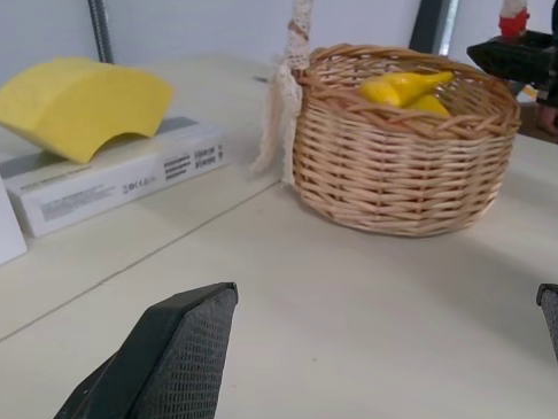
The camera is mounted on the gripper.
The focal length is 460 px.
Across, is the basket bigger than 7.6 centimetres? yes
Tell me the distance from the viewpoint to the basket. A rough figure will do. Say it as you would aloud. thirty-three centimetres
